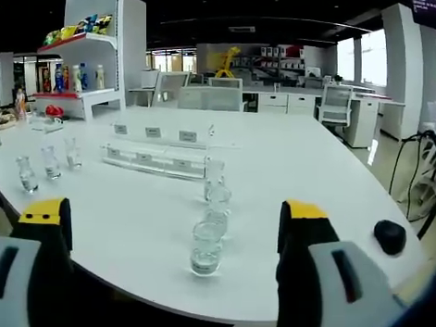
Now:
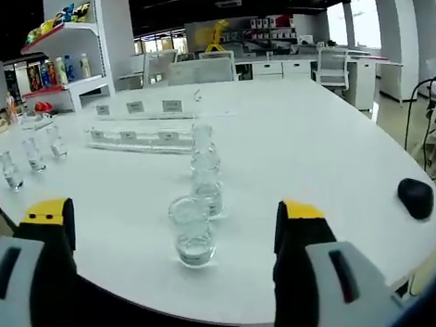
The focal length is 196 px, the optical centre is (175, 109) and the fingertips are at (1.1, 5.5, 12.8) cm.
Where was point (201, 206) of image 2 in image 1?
[218, 229]
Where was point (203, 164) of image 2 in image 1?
[216, 196]
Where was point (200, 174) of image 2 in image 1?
[213, 203]
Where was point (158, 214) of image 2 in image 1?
[172, 232]
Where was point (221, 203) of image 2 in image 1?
[227, 227]
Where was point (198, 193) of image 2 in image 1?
[209, 217]
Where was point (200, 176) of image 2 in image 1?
[213, 205]
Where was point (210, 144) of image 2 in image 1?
[220, 176]
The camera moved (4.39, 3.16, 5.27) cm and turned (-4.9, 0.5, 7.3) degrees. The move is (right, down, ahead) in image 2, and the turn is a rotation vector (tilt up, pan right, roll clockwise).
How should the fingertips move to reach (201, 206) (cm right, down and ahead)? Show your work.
In image 1: (218, 229)
Lens distortion: too large to triangulate
Depth ≈ 16.3 cm
Right of the camera ≈ 2.4 cm
Down from the camera ≈ 8.9 cm
Offset = (right, down, depth) - fingertips = (2.4, 8.9, 16.3) - (1.1, 5.5, 12.8) = (1.3, 3.4, 3.5) cm
Would closing now pinch that exact spot? no
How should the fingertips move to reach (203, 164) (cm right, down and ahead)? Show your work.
In image 1: (216, 196)
Lens distortion: too large to triangulate
Depth ≈ 23.0 cm
Right of the camera ≈ 3.4 cm
Down from the camera ≈ 6.7 cm
Offset = (right, down, depth) - fingertips = (3.4, 6.7, 23.0) - (1.1, 5.5, 12.8) = (2.3, 1.2, 10.2) cm
Would closing now pinch that exact spot? no
